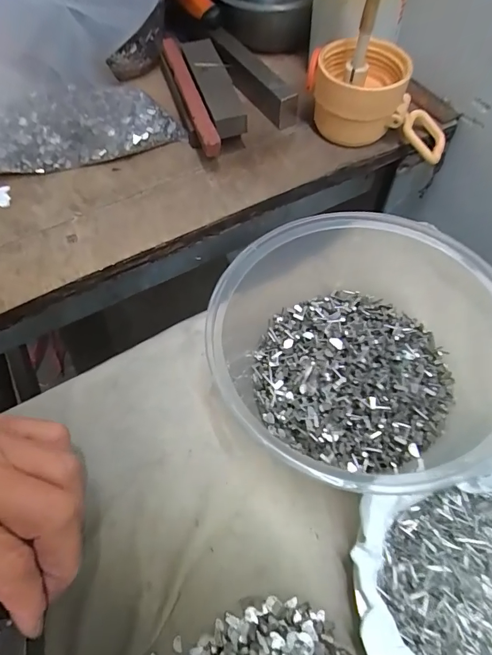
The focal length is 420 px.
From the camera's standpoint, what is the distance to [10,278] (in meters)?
0.267

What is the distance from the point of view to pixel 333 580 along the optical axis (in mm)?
200

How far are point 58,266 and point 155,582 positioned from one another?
0.628ft

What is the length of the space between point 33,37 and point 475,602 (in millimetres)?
410

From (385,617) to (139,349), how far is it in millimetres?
197

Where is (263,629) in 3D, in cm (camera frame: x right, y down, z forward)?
(0.8, 13.5, 18.7)

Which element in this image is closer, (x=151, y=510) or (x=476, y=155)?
(x=151, y=510)

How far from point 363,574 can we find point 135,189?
27.4 cm

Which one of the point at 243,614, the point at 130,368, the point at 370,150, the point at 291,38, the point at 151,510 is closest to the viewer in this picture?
the point at 243,614

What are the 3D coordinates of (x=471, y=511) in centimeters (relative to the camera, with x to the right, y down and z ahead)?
(11.2, 9.2, 20.9)

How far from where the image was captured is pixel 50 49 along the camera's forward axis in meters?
0.289

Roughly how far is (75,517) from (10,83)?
322 millimetres

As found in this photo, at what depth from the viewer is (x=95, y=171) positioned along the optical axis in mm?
315

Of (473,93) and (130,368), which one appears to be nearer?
(130,368)

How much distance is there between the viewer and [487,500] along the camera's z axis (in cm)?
21.3

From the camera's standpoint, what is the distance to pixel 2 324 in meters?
0.261

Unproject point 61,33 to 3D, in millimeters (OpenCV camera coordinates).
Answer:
(-119, -189, 270)

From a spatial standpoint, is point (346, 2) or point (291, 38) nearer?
point (346, 2)

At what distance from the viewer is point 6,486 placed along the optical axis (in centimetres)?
16.3

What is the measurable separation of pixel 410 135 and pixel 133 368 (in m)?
0.256

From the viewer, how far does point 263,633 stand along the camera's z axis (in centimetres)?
18.6

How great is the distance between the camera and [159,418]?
0.243 m

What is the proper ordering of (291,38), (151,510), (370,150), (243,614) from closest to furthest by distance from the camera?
1. (243,614)
2. (151,510)
3. (370,150)
4. (291,38)
